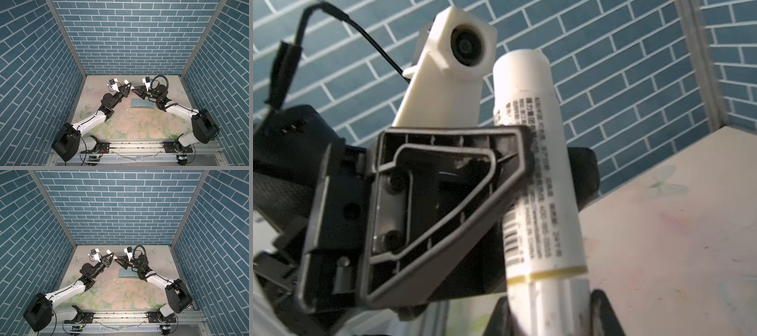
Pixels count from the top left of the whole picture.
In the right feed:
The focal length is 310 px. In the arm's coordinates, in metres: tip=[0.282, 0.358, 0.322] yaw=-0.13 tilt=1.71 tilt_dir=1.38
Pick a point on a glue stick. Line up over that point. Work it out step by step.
Glue stick: pixel (539, 177)
Spot straight below the gripper: (545, 308)
Error right in the picture ≈ 0.011 m
Error up in the picture ≈ 0.014 m
Picture right, in the arm's axes = (cos(yaw), sin(yaw)) = (cos(-0.13), sin(-0.13)) = (0.992, -0.130)
Picture up, in the arm's axes = (-sin(yaw), cos(yaw)) = (0.130, 0.992)
Move = error right × picture right + error up × picture up = 0.011 × (0.992, -0.130) + 0.014 × (0.130, 0.992) = (0.013, 0.012) m
Goal = tip + move = (0.282, 0.358) + (0.013, 0.012) = (0.295, 0.370) m
Distance to move = √(0.013² + 0.012²) = 0.018 m
Lined up to begin with (within 0.02 m)? 0.018 < 0.02, so yes
